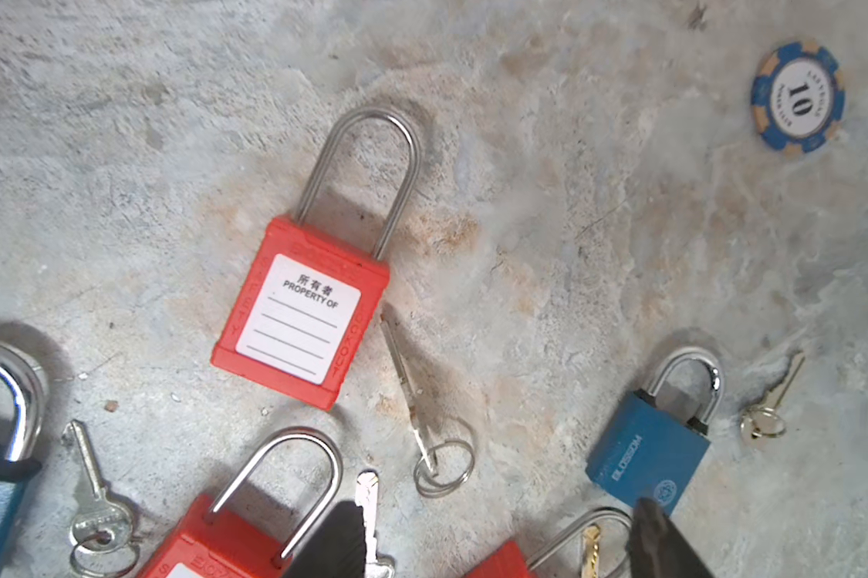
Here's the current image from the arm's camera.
Operator: which way does the key need to move to get to the blue poker chip? left or right?
Robot: right
Operator: For moving the key to the blue poker chip, state the direction in the image: up or down.
Robot: up
